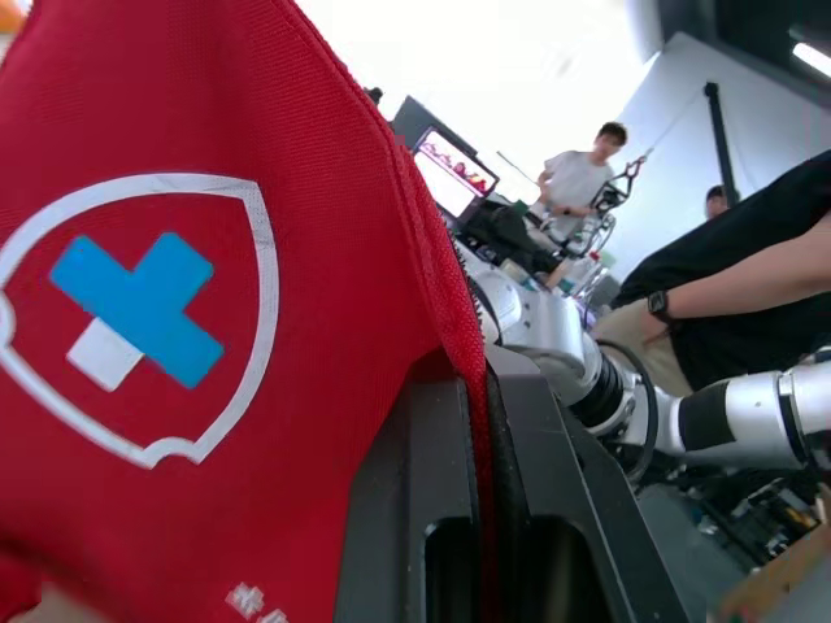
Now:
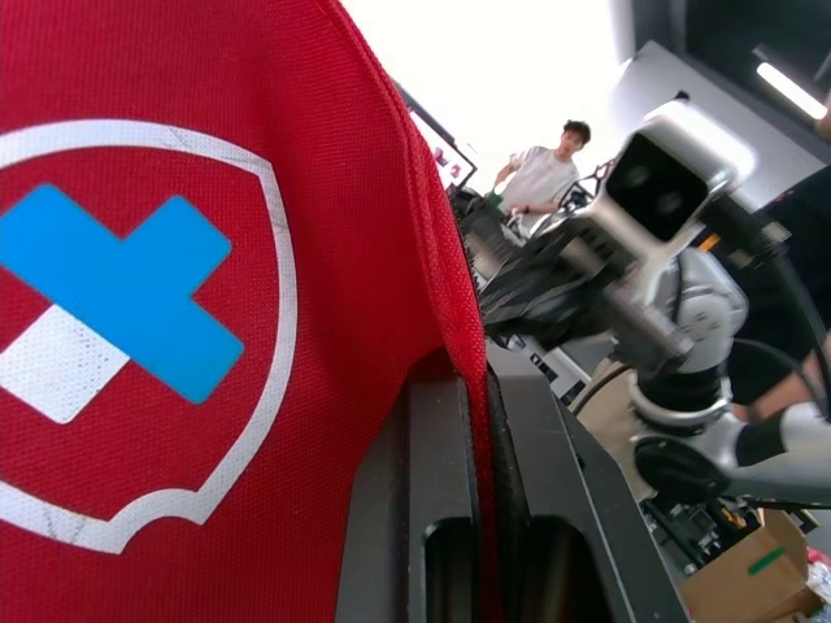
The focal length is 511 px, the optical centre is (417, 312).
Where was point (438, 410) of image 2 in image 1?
on the gripper
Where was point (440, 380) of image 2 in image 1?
on the gripper
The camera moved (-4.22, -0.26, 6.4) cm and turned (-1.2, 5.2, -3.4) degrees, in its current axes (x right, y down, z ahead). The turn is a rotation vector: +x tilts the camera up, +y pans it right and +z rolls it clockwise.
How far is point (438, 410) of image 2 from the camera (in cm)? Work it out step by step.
Same point in image 1: it moves with the camera, so can't triangulate
Depth ≈ 7.1 cm
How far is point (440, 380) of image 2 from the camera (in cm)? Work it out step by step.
Same point in image 1: it moves with the camera, so can't triangulate
Depth ≈ 7.7 cm
